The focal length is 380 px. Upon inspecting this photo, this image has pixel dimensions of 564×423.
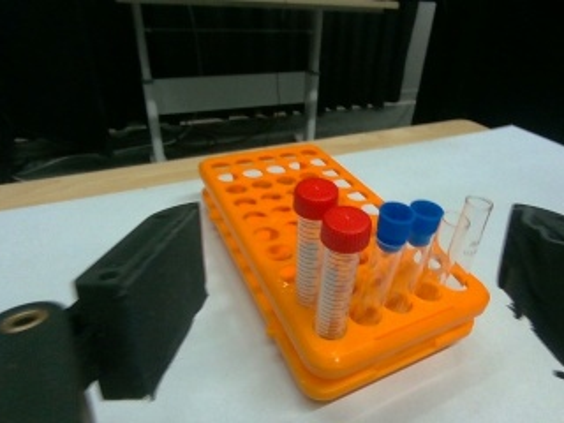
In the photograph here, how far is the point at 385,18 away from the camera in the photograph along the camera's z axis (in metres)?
2.313

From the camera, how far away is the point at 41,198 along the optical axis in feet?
1.377

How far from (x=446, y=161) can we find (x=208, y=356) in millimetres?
404

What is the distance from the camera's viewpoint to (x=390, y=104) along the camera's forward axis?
2.695 metres

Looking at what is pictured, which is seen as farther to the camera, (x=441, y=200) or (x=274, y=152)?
(x=441, y=200)

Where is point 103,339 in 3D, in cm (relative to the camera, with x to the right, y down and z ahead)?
(-3.2, 2.3, 7.1)

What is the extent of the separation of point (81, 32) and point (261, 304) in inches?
58.17

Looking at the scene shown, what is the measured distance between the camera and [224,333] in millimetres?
258

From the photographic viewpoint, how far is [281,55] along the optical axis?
2090 mm

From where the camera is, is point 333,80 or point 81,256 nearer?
point 81,256

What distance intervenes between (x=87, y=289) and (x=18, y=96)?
2.021 metres

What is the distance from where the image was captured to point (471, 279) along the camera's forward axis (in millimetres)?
233

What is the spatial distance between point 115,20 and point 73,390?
2099mm

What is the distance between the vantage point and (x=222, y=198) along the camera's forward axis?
1.018 feet

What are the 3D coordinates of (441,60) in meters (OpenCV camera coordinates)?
(0.612, -0.578, 1.410)

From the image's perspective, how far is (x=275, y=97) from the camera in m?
1.878

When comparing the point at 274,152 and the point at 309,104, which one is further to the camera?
the point at 309,104

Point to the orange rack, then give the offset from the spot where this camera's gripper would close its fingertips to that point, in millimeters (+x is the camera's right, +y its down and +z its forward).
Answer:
(436, 305), offset (70, 47, 103)
